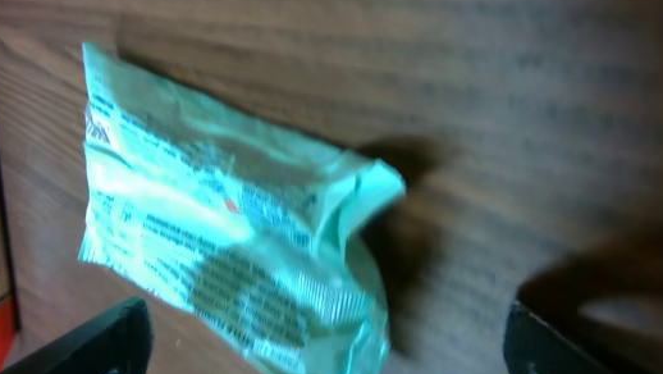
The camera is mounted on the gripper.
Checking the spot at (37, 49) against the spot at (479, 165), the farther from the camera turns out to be the spot at (37, 49).
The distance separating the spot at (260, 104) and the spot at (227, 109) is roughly 0.4 inches.
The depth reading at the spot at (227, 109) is 4.9 inches.
